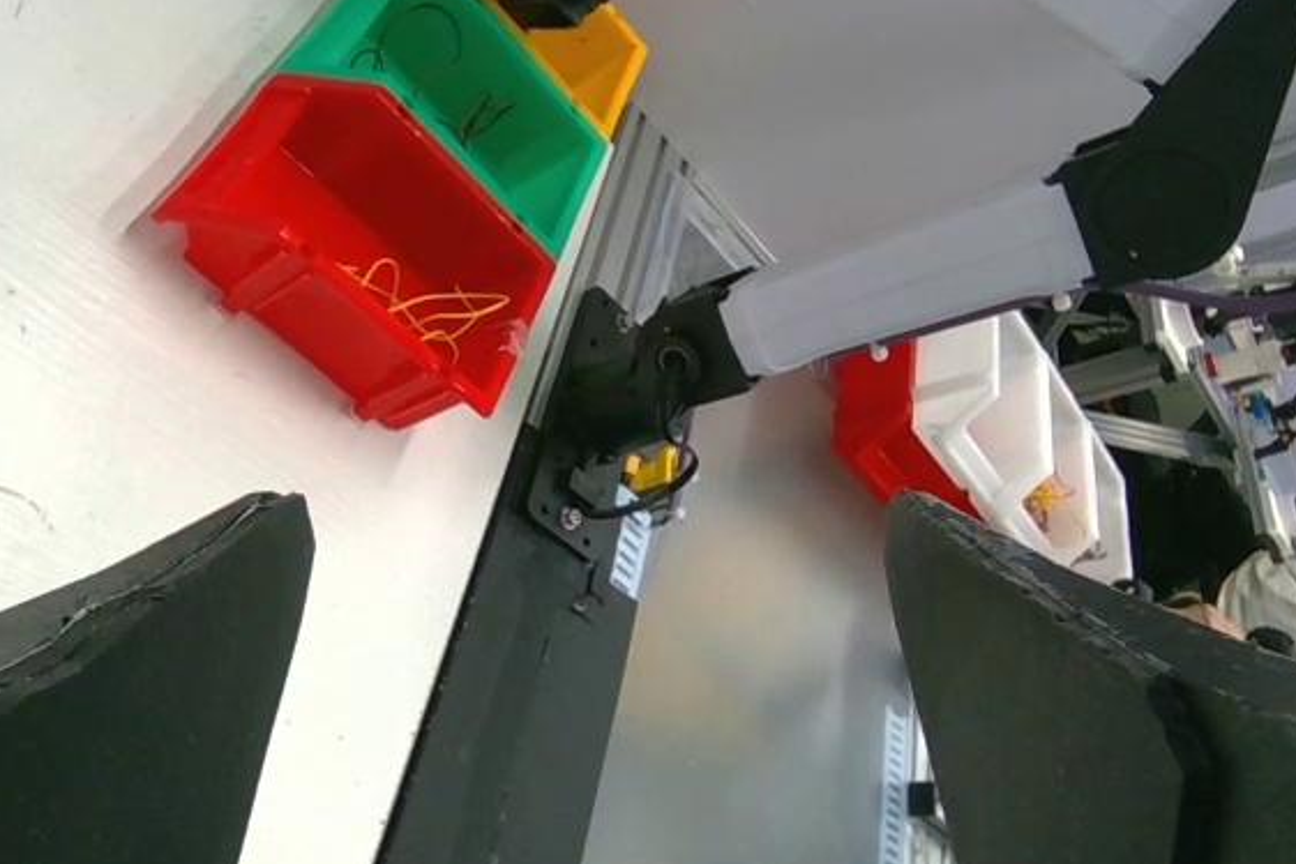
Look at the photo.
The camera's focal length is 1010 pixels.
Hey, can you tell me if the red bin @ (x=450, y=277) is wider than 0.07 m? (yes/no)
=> yes
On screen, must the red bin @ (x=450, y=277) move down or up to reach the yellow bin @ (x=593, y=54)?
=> up
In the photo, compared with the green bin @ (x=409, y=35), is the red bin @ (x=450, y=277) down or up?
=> down
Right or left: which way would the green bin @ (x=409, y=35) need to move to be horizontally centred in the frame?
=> right
